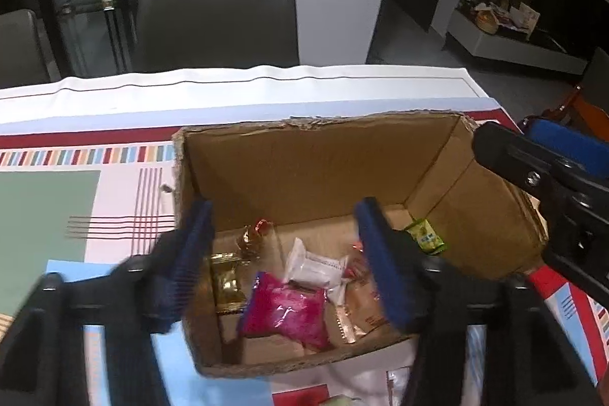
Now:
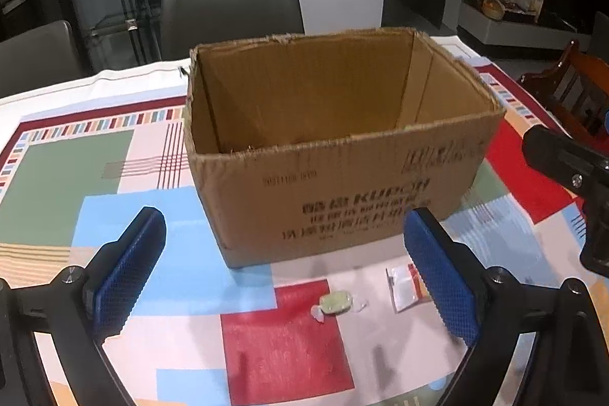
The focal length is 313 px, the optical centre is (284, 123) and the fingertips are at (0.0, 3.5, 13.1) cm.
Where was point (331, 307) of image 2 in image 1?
out of view
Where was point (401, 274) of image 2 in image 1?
[400, 376]
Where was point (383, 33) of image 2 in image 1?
[424, 116]
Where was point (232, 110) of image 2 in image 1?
[223, 192]
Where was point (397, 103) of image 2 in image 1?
[415, 180]
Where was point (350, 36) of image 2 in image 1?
[386, 118]
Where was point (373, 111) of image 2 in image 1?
[388, 189]
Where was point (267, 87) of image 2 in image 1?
[271, 170]
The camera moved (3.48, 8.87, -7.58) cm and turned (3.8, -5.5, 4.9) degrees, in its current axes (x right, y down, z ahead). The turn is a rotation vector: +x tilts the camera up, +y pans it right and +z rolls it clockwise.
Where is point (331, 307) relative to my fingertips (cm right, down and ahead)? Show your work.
In image 1: out of view, so can't triangulate
Depth by eye ≈ 22.1 cm
Right of the camera ≈ 3.8 cm
Down from the camera ≈ 14.9 cm
Offset = (right, down, depth) - fingertips = (3.8, 14.9, 22.1) - (0.0, 3.5, 13.1) = (3.8, 11.4, 9.0) cm
If I closed now, would that point be between the fingertips? no
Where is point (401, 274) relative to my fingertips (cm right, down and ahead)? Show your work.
In image 1: (400, 376)
Lens distortion: too large to triangulate
Depth by eye ≈ 24.1 cm
Right of the camera ≈ 10.3 cm
Down from the camera ≈ 13.4 cm
Offset = (right, down, depth) - fingertips = (10.3, 13.4, 24.1) - (0.0, 3.5, 13.1) = (10.3, 9.9, 11.0) cm
If I closed now, would that point be between the fingertips? no
